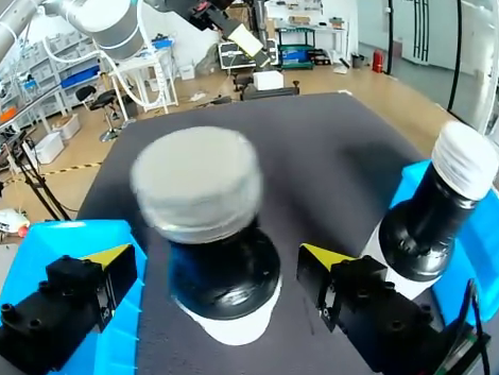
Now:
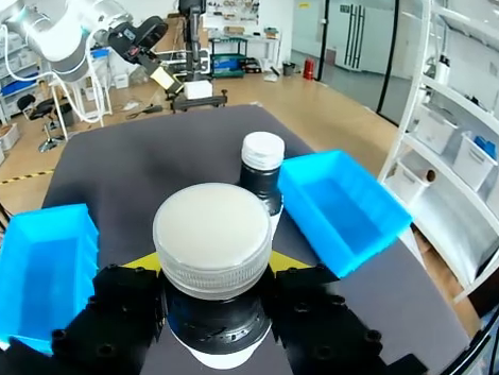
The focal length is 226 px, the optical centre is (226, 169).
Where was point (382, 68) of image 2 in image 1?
[451, 61]
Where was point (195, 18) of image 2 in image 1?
[260, 5]
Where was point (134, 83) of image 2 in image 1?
[200, 74]
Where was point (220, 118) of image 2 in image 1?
[301, 106]
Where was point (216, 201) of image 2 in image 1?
moved
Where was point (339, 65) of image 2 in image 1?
[406, 58]
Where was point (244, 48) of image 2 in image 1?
[312, 38]
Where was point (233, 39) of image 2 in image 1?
[299, 29]
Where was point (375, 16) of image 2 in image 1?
[438, 4]
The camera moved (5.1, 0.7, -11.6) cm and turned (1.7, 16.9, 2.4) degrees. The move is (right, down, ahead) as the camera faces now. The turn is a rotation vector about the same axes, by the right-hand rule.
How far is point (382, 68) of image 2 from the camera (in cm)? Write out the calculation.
Match in image 1: (451, 61)
Lens distortion: too large to triangulate
Estimated depth ~ 274.9 cm
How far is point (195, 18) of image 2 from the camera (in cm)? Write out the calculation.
Match in image 1: (260, 5)
Lens distortion: too large to triangulate
Estimated depth ~ 201.9 cm
